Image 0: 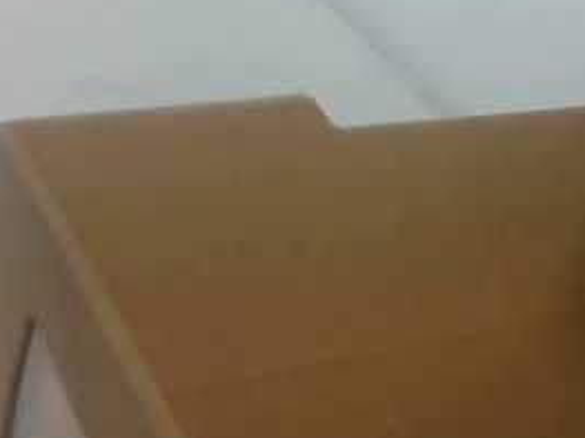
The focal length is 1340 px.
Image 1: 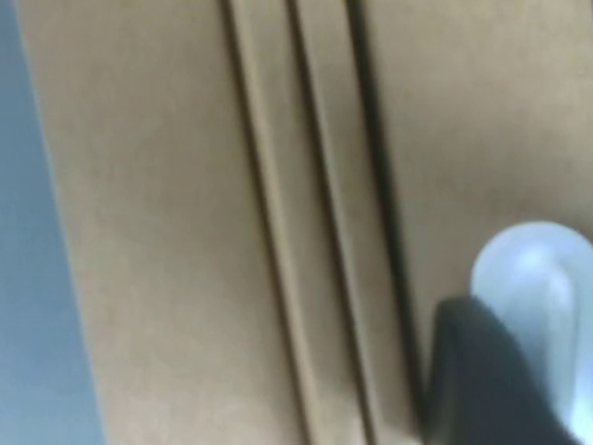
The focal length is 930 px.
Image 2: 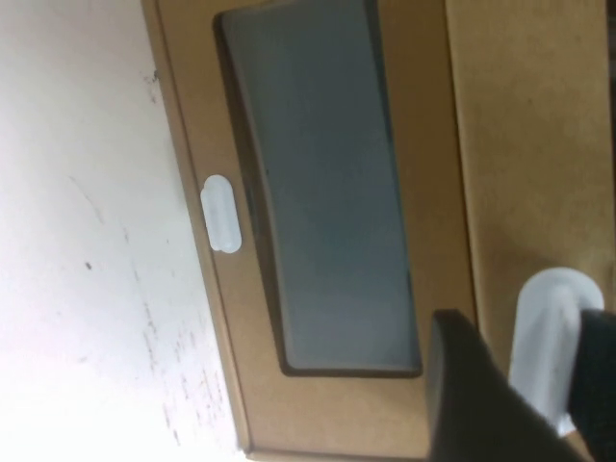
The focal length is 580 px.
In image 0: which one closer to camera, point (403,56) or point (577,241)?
Point (577,241) is nearer.
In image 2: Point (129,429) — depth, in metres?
Its depth is about 0.243 metres.
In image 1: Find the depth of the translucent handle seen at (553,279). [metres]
Its depth is about 0.122 metres.
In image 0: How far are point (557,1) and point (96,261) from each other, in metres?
The distance is about 0.556 metres.
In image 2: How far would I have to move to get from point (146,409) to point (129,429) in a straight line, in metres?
0.013 metres or so.
